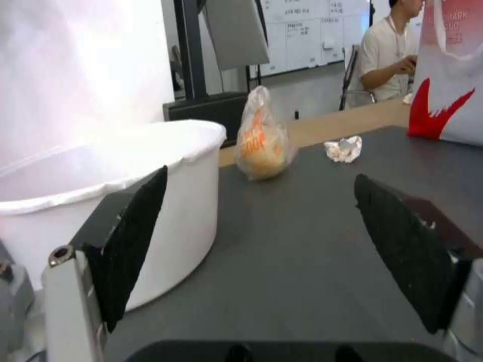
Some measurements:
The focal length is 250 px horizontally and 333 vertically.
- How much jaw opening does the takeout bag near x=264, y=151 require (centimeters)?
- 8.5 centimeters, roughly.
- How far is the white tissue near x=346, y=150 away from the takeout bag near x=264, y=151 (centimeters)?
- ~15.2 centimeters
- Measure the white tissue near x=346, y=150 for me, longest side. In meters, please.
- Estimated 0.057 meters.
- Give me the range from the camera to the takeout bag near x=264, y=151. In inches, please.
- Close to 14.1 inches.
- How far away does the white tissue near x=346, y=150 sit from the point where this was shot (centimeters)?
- About 41.0 centimeters.
